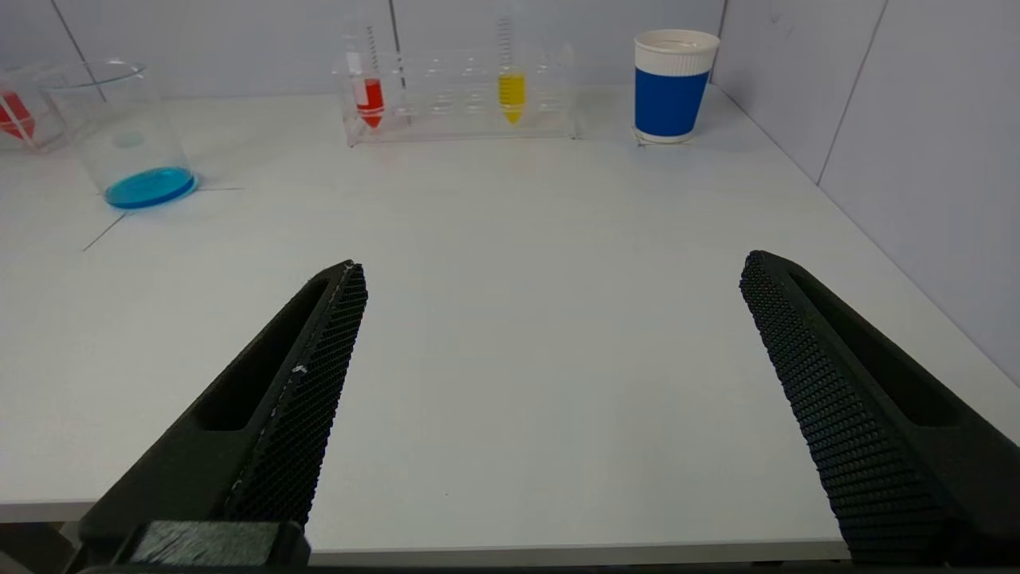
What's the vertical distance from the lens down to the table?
It's 216 millimetres up.
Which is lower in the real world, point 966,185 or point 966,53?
It's point 966,185.
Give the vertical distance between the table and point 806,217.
Its height is 0 millimetres.
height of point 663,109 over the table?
It's 37 millimetres up.
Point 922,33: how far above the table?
Its height is 131 millimetres.
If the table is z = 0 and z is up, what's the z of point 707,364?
It's 0 millimetres up.
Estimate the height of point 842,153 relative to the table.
It's 36 millimetres up.
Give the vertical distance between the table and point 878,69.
It's 102 millimetres up.
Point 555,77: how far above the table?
It's 45 millimetres up.
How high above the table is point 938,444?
It's 155 millimetres up.
